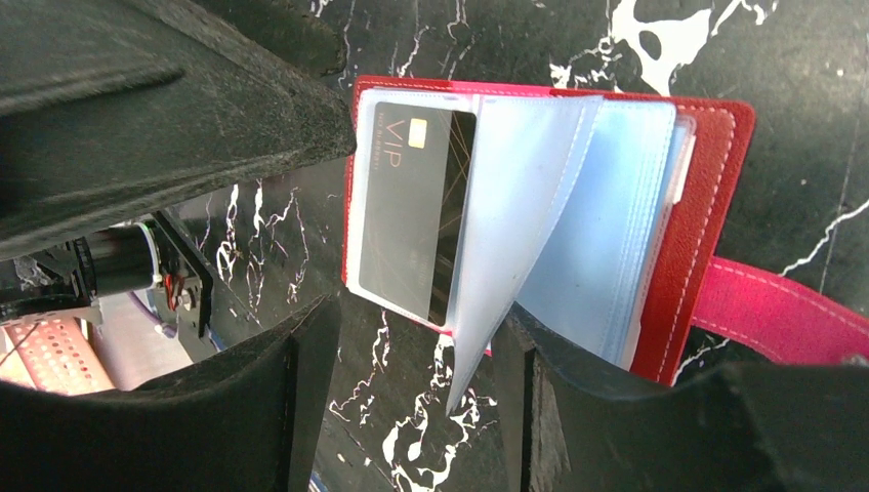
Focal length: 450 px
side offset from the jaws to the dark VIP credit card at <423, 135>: Right: 4 millimetres
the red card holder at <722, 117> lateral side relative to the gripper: Right
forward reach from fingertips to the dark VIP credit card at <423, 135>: 67 millimetres
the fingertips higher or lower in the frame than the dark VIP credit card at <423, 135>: Lower
